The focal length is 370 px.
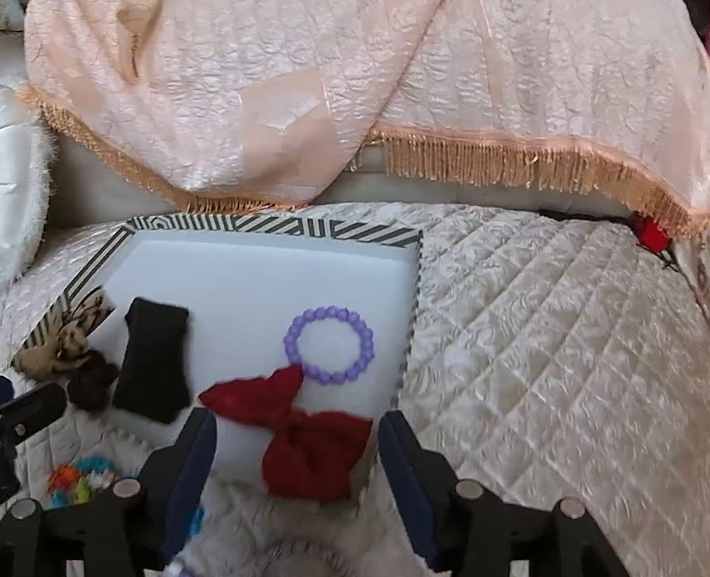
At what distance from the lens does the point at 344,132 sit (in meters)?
0.330

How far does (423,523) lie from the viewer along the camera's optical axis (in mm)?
73

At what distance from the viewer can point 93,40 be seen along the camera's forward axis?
27.0cm

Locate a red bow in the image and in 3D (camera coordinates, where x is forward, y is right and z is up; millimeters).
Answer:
(305, 429), at (196, -27, -80)

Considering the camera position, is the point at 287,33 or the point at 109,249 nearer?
the point at 287,33

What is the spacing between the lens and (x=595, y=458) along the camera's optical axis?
0.607 ft

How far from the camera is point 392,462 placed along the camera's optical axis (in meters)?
0.100

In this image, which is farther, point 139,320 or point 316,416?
point 139,320

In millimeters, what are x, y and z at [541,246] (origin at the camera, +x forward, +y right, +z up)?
(338, 190, 45)

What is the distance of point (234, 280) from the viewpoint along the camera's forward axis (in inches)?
12.62

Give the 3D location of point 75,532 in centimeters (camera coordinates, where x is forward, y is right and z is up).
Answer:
(4.9, -6.0, -5.4)

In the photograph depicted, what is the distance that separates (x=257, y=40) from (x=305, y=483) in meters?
0.403

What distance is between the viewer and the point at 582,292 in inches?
11.40

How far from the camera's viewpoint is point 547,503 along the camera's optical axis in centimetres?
17.0

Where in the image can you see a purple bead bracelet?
(330, 343)

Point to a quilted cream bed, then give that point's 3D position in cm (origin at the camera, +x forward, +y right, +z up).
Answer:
(550, 363), at (24.2, 14.8, -5.1)

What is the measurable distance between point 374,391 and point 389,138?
247 millimetres

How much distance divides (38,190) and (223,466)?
0.453 m

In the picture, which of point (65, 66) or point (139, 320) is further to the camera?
point (65, 66)

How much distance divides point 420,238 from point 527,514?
24.1 cm

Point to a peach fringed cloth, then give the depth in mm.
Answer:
(311, 63), 312 mm
